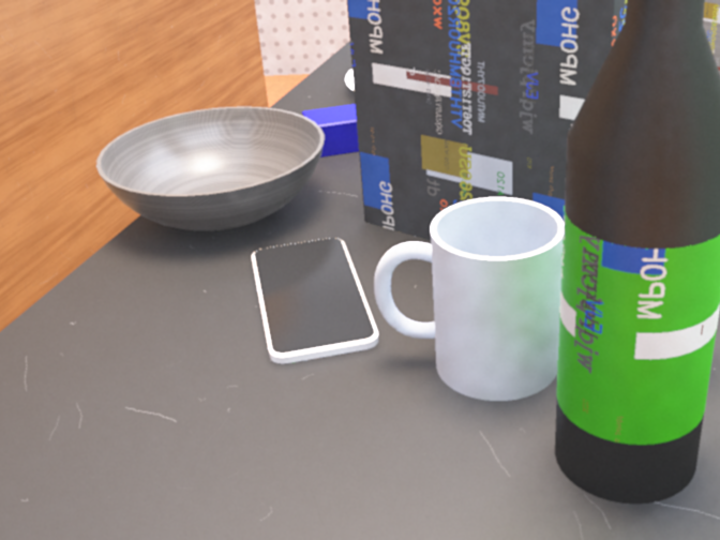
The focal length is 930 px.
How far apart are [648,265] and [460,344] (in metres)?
0.164

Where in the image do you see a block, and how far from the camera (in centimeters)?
[336,129], 87.4 centimeters

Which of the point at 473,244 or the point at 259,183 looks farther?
the point at 259,183

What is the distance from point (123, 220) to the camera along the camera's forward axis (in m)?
1.085

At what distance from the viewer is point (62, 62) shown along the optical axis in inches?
37.58

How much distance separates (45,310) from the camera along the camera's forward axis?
2.235 ft

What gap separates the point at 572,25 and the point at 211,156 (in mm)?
393

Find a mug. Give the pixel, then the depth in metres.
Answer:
(488, 296), 0.514 metres

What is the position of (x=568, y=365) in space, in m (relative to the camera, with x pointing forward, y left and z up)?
(0.457, -0.104, -0.048)

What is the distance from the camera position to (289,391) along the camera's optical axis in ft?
1.885

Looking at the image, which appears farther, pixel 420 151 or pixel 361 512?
pixel 420 151

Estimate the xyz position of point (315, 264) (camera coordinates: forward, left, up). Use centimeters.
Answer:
(69.3, 3.3, 0.4)

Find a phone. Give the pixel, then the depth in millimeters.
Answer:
(312, 301), 648 millimeters

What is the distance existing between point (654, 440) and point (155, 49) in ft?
2.746

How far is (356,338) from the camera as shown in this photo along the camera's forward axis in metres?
0.605

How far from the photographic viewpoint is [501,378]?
21.33 inches

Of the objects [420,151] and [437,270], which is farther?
[420,151]

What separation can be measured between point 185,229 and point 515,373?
0.333 m

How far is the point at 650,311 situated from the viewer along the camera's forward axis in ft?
1.346

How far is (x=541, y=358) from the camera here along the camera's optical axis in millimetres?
543

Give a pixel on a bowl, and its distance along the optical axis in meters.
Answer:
[212, 166], 0.852 meters
